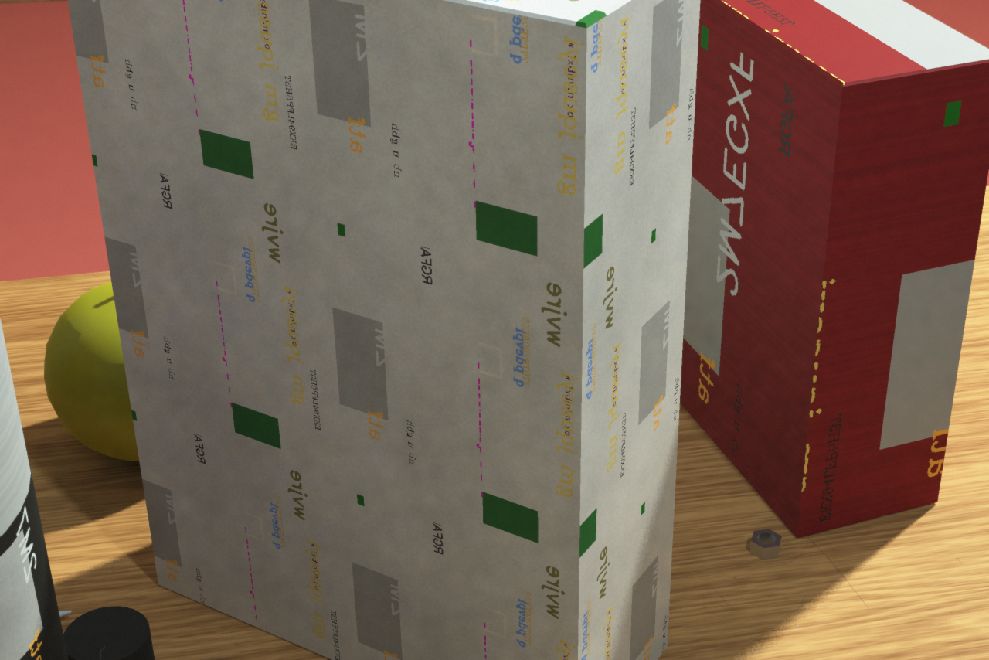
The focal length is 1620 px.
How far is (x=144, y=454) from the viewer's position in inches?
20.13

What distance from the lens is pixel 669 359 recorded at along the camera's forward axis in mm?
448

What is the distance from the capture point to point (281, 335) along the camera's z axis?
452mm

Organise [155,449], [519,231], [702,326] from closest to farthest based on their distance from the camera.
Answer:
1. [519,231]
2. [155,449]
3. [702,326]

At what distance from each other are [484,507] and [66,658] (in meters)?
0.123

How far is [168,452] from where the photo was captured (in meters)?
0.504

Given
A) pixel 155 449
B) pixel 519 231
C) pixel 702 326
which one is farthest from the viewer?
pixel 702 326

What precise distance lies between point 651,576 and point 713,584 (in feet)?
0.206

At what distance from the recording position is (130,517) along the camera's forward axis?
57.4 cm

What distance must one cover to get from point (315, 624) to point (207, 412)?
0.249 ft

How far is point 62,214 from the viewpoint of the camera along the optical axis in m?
2.384

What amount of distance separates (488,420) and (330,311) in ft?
0.175

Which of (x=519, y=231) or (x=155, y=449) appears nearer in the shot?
(x=519, y=231)

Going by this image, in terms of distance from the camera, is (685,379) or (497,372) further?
(685,379)

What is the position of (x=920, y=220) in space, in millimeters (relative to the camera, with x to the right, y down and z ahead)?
(133, -34, 507)

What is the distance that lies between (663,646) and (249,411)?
0.149 meters

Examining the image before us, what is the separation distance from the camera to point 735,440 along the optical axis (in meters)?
0.589

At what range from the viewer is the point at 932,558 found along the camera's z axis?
54.7 centimetres

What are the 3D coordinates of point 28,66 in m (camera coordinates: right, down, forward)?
(-0.835, -0.473, 2.900)

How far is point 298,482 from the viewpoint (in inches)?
18.77

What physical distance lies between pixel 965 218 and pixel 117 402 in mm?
292

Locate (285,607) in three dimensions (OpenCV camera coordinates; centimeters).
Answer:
(-6.6, 8.7, 50.8)

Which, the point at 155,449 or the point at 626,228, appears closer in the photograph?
the point at 626,228
